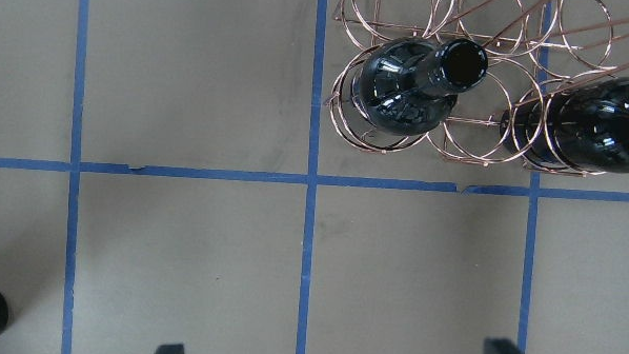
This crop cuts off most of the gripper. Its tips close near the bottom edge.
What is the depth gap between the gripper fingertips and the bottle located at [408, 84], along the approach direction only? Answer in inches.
6.6 in
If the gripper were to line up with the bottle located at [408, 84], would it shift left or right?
Right
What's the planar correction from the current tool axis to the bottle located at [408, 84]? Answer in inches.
Right 2.4 in, up 3.8 in
